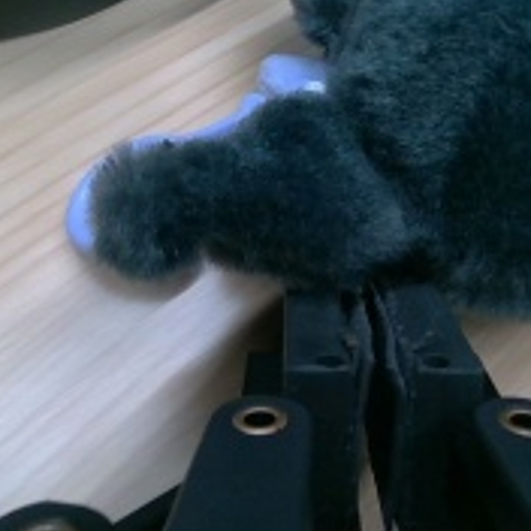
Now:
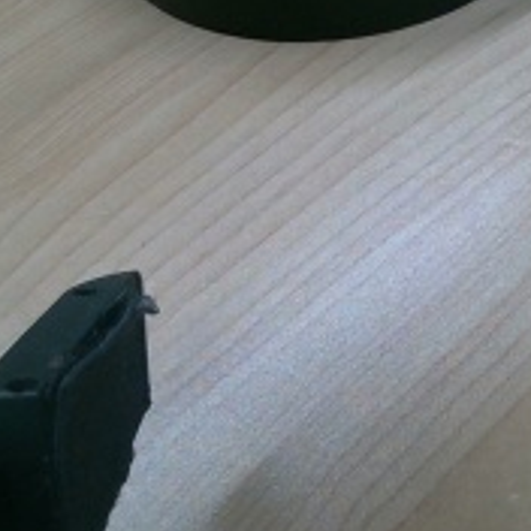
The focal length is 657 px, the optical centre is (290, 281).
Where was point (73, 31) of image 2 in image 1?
out of view
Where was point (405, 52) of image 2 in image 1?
[4, 71]
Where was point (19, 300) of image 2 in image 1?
out of view
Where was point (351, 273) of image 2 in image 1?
out of view
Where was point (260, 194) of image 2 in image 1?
out of view
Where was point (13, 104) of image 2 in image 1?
out of view
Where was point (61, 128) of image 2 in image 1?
out of view
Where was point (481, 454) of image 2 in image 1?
out of view
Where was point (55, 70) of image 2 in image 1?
out of view
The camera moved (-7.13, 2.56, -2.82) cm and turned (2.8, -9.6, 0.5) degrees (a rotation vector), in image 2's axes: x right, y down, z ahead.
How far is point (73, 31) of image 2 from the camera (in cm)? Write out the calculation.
Match in image 1: out of view, so can't triangulate
Depth by eye ≈ 20.6 cm
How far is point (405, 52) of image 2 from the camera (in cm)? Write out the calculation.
Match in image 1: (4, 71)
Lens distortion: small
Without the rotation = (4, 71) rotated by (-2.8, 9.6, -0.5) degrees = (129, 118)
Disparity in x = 129 − 405 = -276 px
Pixels from centre = 129 − 290 = -161 px
Depth = (focal length × move right − pixels from centre × move ahead) ÷ disparity = (657 × (-7.13) − (-161) × (-2.82)) ÷ (-276) = (-4684.41 − 454.02) ÷ (-276) = -5138.43 ÷ (-276) = 18.6 cm
